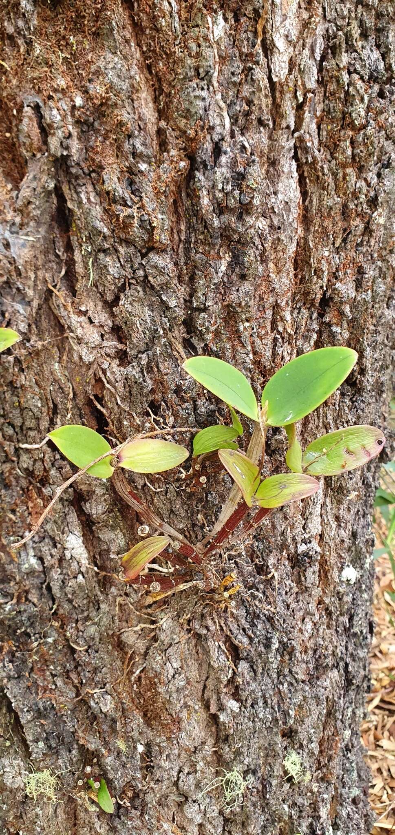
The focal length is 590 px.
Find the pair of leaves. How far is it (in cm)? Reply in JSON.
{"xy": [281, 386], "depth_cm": 37.5}
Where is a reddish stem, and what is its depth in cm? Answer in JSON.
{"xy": [228, 527], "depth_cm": 41.7}
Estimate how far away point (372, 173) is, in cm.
45.0
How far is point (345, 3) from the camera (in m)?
0.419
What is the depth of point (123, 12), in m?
0.371
